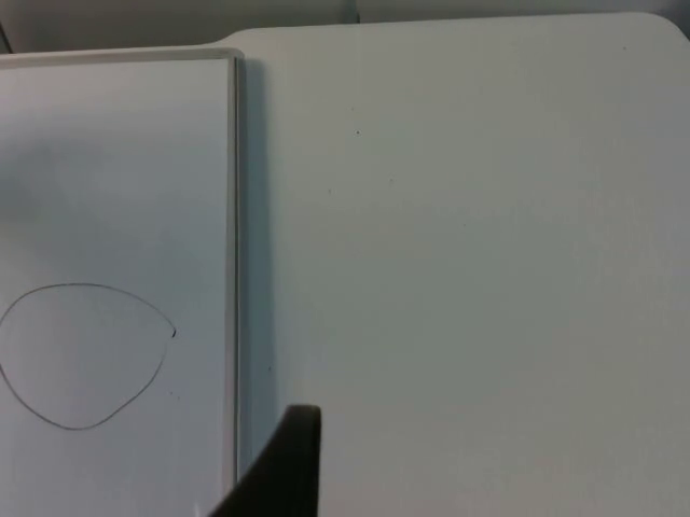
(1) Is the distance from the camera to the spot at pixel (x=439, y=246) smaller than the distance from the camera to the spot at pixel (x=631, y=381)?
(A) No (B) Yes
Solution: A
(2) What's the depth of the spot at pixel (x=339, y=477) in this frame?
(A) 388 millimeters (B) 267 millimeters (C) 183 millimeters (D) 565 millimeters
Solution: A
(3) Is the camera closer to the spot at pixel (x=121, y=500) than to the spot at pixel (x=300, y=338)?
(A) Yes (B) No
Solution: A
(4) Calculate the distance from the spot at pixel (x=439, y=246) to the spot at pixel (x=339, y=477).
(A) 200 millimeters (B) 143 millimeters
Solution: A
(5) How far into the scene is the spot at pixel (x=150, y=415), counting from the camera?
(A) 412 millimeters (B) 758 millimeters
Solution: A
(6) What's the range from the camera to the spot at pixel (x=56, y=477)?
(A) 798 millimeters (B) 555 millimeters (C) 386 millimeters
Solution: C
(7) What's the length of the vector from the spot at pixel (x=150, y=415) to the spot at pixel (x=121, y=500)?
(A) 98 millimeters (B) 54 millimeters
Solution: B
